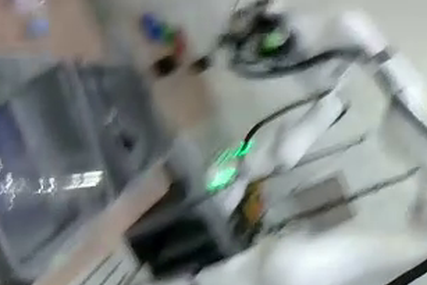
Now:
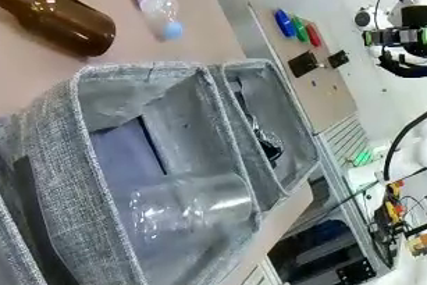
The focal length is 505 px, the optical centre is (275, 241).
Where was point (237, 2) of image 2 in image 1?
[110, 4]
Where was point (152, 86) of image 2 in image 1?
[18, 76]
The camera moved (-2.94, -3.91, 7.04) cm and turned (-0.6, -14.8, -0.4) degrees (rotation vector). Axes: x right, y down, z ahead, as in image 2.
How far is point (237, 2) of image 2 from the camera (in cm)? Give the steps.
Same point in image 1: (110, 4)
Lens distortion: too large to triangulate
Depth by eye ≈ 287.2 cm
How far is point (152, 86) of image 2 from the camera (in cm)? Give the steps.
Same point in image 1: (18, 76)
Lens distortion: too large to triangulate
Depth by eye ≈ 49.6 cm
